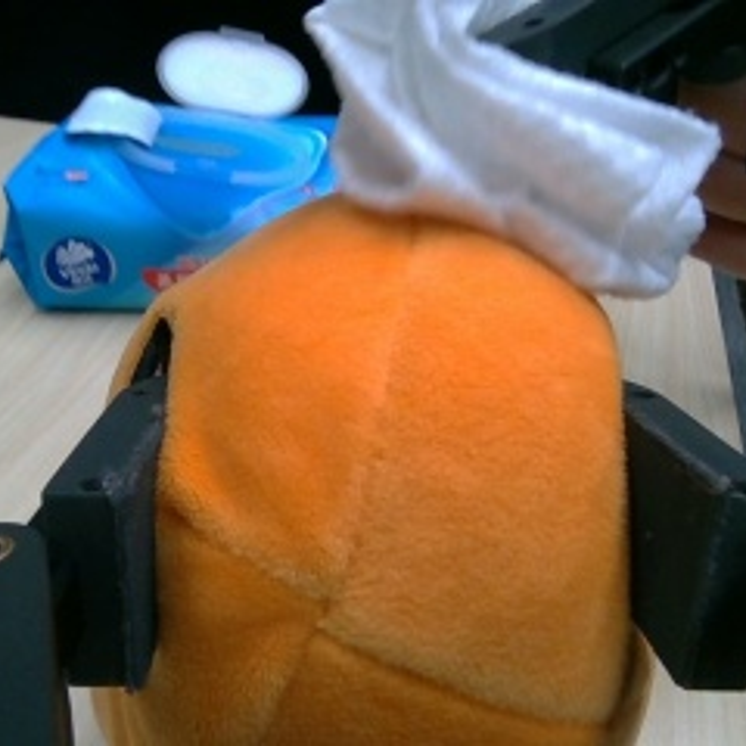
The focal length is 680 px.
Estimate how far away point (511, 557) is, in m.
0.07
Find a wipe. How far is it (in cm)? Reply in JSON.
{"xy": [486, 141], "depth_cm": 9.1}
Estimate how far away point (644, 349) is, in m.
0.33
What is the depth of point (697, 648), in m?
0.07
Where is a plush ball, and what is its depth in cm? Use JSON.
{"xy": [393, 542], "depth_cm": 6.8}
